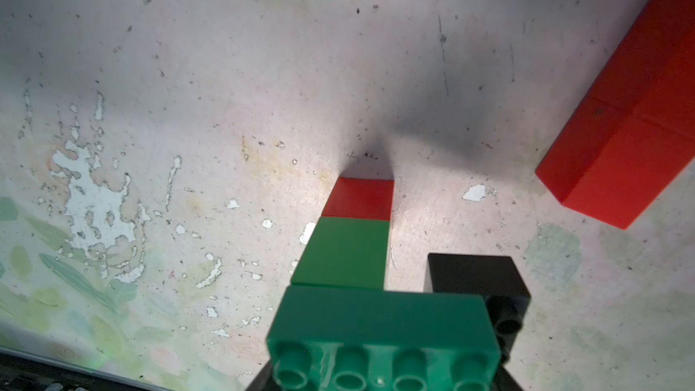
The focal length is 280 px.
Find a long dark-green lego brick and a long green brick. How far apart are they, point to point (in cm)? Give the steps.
Long dark-green lego brick: pixel (325, 318), depth ≈ 7.7 cm
Long green brick: pixel (402, 353), depth ≈ 7.2 cm
Gap across the image ≈ 2.2 cm
Depth gap = 7.7 - 7.2 = 0.5 cm
Total distance = sqrt(gap across the image^2 + depth gap^2) = sqrt(2.2^2 + 0.5^2) = 2.3 cm
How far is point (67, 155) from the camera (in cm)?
17.6
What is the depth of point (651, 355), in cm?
20.2
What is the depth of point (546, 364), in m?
0.22
